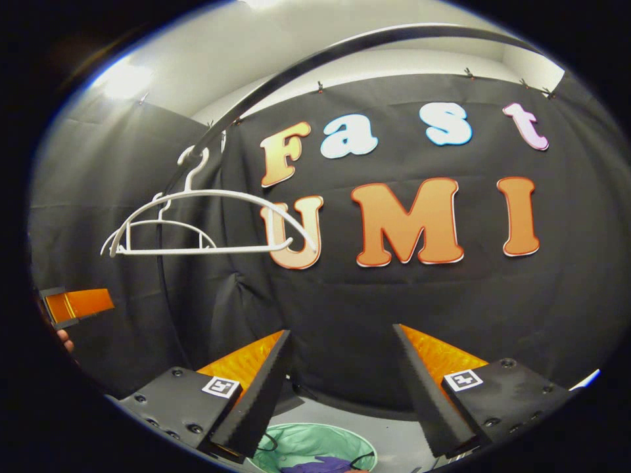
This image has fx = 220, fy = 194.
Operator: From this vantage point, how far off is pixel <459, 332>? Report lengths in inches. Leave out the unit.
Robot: 21.0
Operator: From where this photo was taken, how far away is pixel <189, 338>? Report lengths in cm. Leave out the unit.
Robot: 84.4
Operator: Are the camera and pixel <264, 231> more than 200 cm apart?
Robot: no
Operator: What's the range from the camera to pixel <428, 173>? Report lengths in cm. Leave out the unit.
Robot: 59.8
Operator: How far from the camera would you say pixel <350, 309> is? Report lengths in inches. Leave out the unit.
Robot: 29.8
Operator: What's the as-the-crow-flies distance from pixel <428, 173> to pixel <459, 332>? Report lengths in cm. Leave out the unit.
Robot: 63.3
